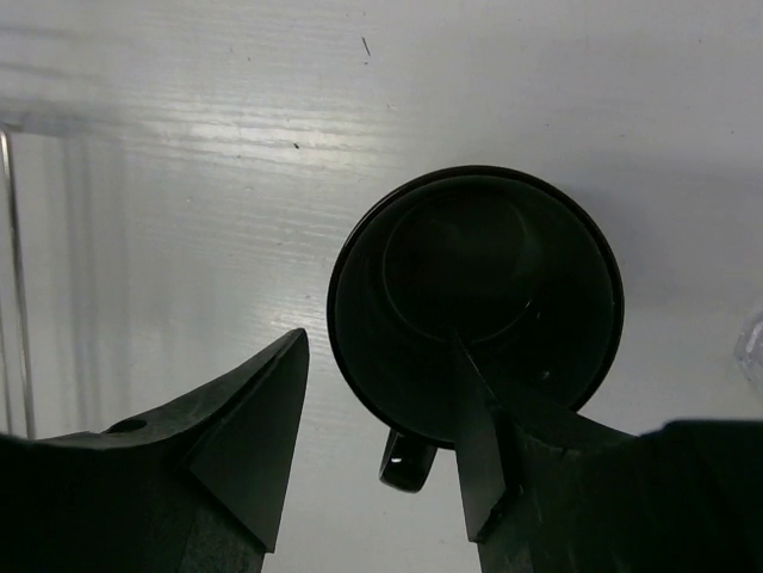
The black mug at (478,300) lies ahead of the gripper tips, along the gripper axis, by 2.3 inches.
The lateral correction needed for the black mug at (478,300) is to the right.
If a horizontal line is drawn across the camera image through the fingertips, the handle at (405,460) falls below it.
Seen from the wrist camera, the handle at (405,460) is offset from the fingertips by 0.4 inches right.
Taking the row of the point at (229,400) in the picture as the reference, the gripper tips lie above it.
